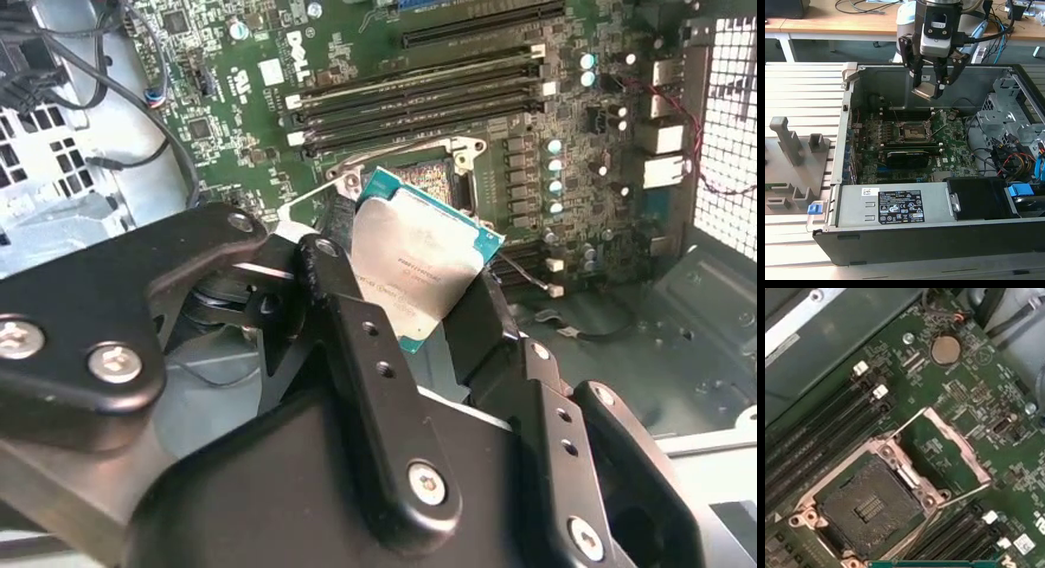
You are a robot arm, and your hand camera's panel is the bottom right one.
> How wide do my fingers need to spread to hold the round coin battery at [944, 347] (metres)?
approx. 0.021 metres
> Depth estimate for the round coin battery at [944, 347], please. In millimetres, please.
approx. 305 millimetres
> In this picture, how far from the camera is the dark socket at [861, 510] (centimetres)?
approx. 31.5 centimetres
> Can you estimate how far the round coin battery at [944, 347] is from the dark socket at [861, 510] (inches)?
approx. 5.1 inches
